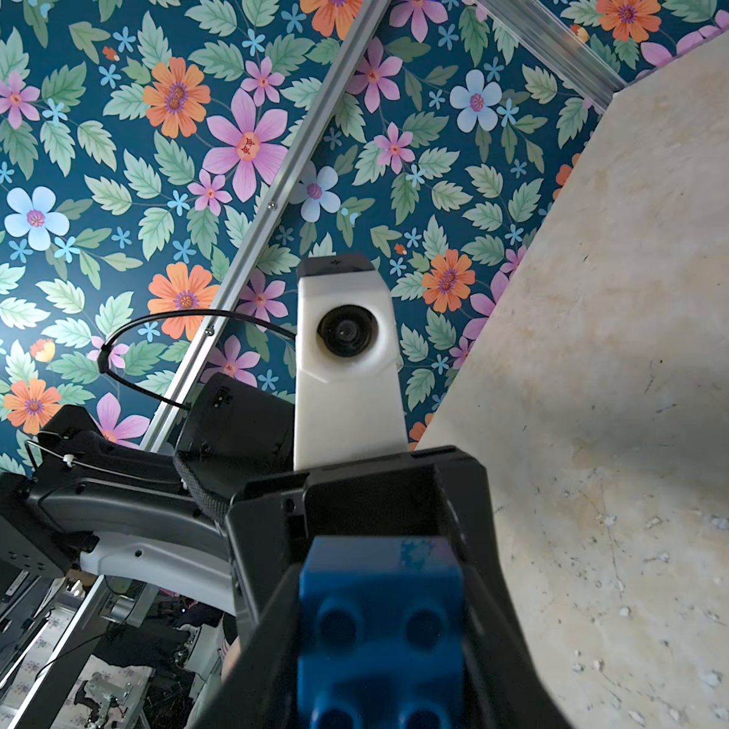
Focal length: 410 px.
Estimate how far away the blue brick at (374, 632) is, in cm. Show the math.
Real size ~ 2.8 cm
Opposite edges: (300, 632), (462, 632)
Size in the image = 462 - 300 = 162 px
Distance = focal length * real size / size in the image = 410 * 2.8 / 162 = 7.1 cm
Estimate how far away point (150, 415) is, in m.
0.655
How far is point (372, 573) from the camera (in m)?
0.071
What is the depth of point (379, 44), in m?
0.644
